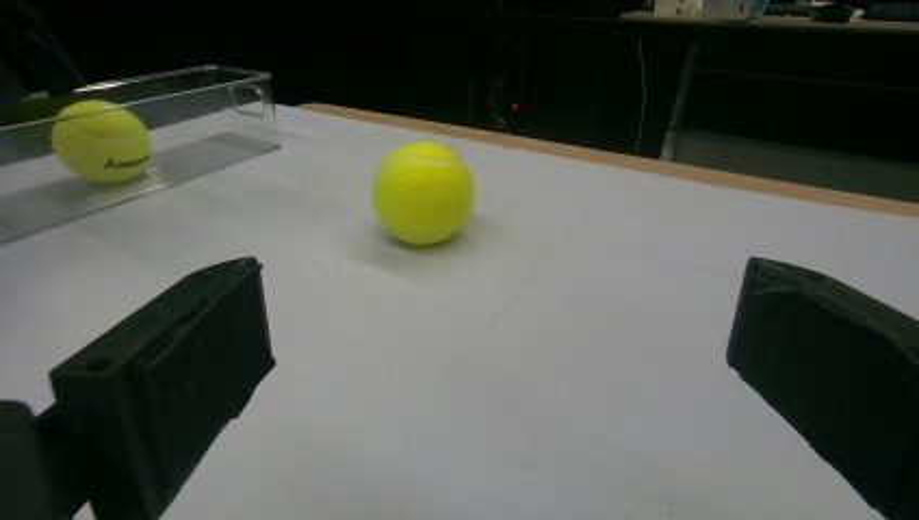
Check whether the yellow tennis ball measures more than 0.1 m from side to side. no
